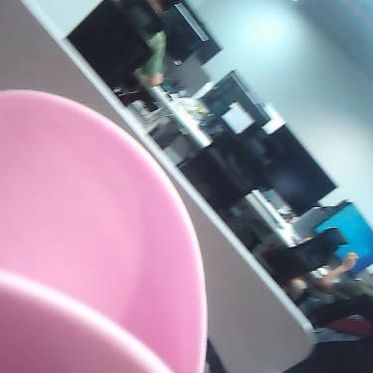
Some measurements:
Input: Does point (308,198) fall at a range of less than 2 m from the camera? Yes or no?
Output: No
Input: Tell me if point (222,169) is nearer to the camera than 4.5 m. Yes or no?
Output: Yes
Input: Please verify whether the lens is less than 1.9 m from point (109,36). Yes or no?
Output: No
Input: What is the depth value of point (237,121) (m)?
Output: 3.37 m from the camera.
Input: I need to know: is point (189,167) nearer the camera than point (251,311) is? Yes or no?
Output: No
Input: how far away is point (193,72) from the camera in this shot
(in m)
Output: The depth is 3.58 m.
